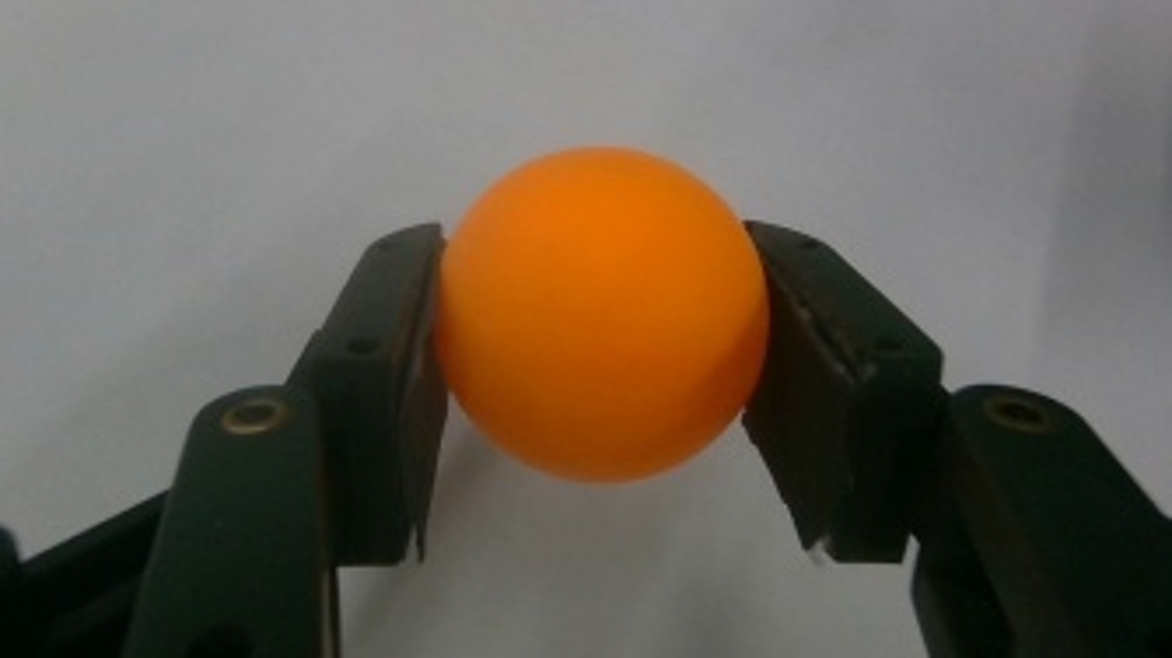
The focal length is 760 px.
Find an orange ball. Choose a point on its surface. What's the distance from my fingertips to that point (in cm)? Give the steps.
Where the fingertips would meet: at (582, 288), depth ~ 11.4 cm
Orange ball: at (603, 309), depth ~ 6.6 cm
Forward = object depth - fingertip depth = 6.6 - 11.4 = -4.8 cm
Right of the fingertips ~ -0.2 cm
Down from the fingertips ~ -0.1 cm
Distance = sqrt(forward**2 + right**2 + down**2) = sqrt((-4.8)**2 + (-0.2)**2 + (-0.1)**2) = 4.8 cm
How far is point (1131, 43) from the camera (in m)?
0.234
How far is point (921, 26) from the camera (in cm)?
22.0
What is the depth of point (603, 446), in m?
0.073
